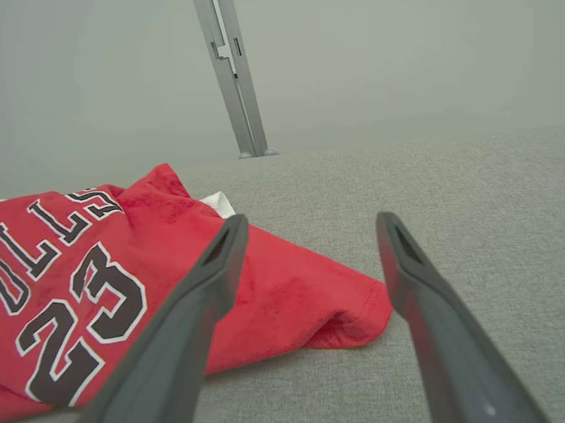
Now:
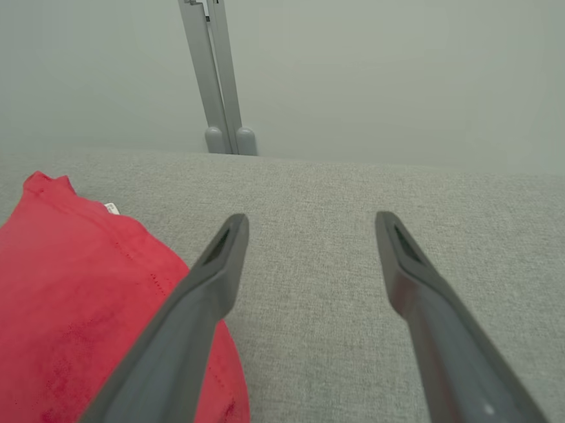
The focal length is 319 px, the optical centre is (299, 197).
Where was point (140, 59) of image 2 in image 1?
[184, 110]
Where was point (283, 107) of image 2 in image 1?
[300, 129]
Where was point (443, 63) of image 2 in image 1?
[421, 73]
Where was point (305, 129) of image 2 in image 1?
[320, 145]
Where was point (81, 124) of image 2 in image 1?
[136, 171]
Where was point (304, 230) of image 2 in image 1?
[339, 179]
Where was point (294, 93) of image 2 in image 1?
[308, 117]
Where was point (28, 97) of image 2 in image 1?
[93, 155]
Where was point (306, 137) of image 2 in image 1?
[322, 151]
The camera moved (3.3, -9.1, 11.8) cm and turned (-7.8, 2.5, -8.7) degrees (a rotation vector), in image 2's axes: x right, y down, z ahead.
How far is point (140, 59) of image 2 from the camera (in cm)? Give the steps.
Match in image 1: (184, 110)
Lens distortion: small
Without the rotation = (184, 110) rotated by (7.8, -2.5, 8.7) degrees = (181, 40)
Shift in x = 181 - 140 = 41 px
Pixels from centre = 181 - 299 = -118 px
Depth = (focal length · move right - pixels from centre · move ahead) / shift = (319 · 3.3 - (-118) · 11.8) / 41 = (1052.7 - (-1392.4)) / 41 = 2445.1 / 41 = 59.6 cm
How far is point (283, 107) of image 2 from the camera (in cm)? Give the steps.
Match in image 1: (300, 129)
Lens distortion: small
Without the rotation = (300, 129) rotated by (7.8, -2.5, 8.7) degrees = (300, 82)
Shift in y = 82 - 107 = -25 px
Pixels from centre = 82 - 197 = -115 px
Depth = (focal length · move down - pixels from centre · move ahead) / shift = (319 · (-9.1) - (-115) · 11.8) / (-25) = (-2902.9 - (-1357)) / (-25) = -1545.9 / (-25) = 61.8 cm
